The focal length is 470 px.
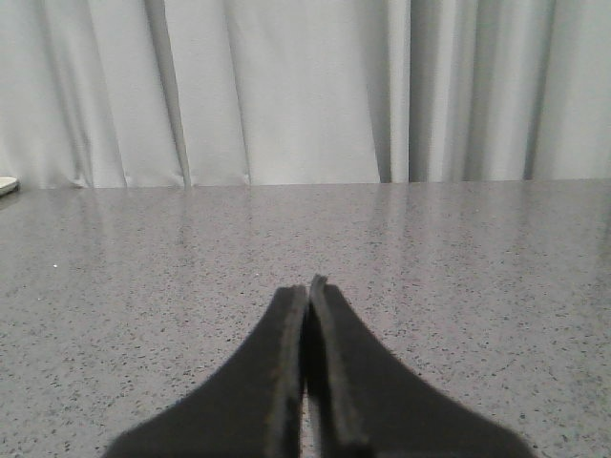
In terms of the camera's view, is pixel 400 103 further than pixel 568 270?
Yes

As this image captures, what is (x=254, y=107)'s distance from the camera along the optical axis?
0.677 meters

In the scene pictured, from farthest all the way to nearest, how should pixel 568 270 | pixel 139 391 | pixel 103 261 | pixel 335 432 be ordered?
pixel 103 261, pixel 568 270, pixel 139 391, pixel 335 432

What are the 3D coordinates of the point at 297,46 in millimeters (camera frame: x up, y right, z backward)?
(221, -12, -644)

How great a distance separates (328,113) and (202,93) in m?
0.178

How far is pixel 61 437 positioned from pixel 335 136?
1.722ft

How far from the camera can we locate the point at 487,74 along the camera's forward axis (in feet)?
2.250

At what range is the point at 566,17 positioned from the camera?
26.14 inches

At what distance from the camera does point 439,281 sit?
15.09 inches

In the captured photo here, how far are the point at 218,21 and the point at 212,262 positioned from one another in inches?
14.22

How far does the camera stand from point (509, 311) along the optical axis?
1.098 feet

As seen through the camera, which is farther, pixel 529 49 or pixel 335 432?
pixel 529 49

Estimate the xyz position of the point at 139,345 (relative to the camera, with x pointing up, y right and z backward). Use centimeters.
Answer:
(-8.9, -10.7, -30.4)

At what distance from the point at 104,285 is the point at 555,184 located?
60.0 centimetres

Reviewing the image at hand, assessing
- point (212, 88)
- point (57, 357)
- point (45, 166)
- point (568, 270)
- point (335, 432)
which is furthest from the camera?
point (45, 166)

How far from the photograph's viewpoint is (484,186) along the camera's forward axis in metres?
0.667

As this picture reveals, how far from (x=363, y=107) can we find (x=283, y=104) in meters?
0.115

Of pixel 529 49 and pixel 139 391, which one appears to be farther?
pixel 529 49

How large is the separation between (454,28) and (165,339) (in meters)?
0.555

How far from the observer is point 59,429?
0.234 m

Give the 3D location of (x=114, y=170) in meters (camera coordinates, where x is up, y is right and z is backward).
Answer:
(0.055, -0.285, -0.698)

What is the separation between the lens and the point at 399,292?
0.365 metres

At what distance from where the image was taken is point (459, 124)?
696 mm
